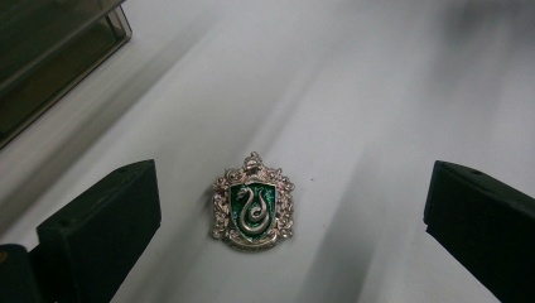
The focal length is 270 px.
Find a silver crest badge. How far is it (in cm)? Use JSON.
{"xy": [252, 202], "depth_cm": 11.2}
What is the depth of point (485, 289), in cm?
11.5
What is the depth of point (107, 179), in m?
0.07
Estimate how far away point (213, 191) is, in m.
0.12
